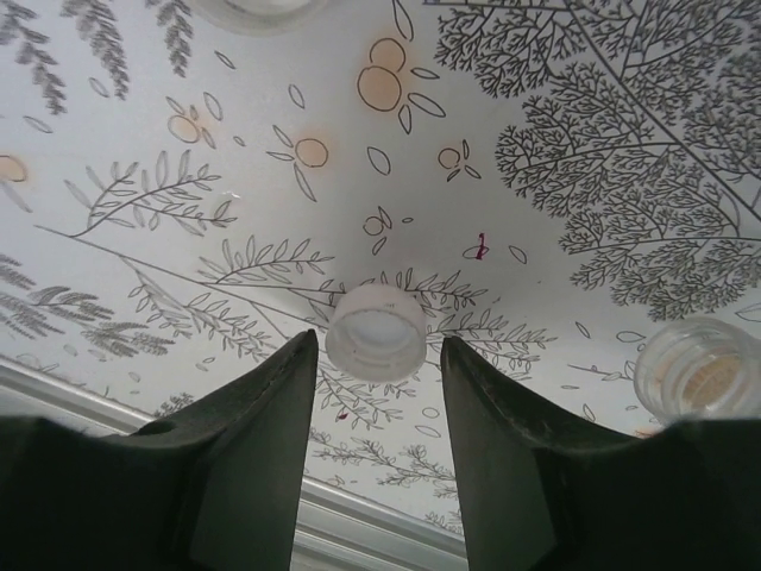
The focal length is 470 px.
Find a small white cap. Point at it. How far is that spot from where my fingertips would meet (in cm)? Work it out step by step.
Where the fingertips would meet: pixel (377, 343), depth ~ 14.9 cm
Small white cap: pixel (376, 333), depth ~ 14.5 cm
Forward = object depth - fingertip depth = 14.5 - 14.9 = -0.4 cm
Right of the fingertips ~ 0.0 cm
Down from the fingertips ~ -0.4 cm
Distance = sqrt(forward**2 + right**2 + down**2) = sqrt((-0.4)**2 + 0.0**2 + (-0.4)**2) = 0.6 cm
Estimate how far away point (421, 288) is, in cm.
14.5
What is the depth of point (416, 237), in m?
0.14
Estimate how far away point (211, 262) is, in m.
0.15
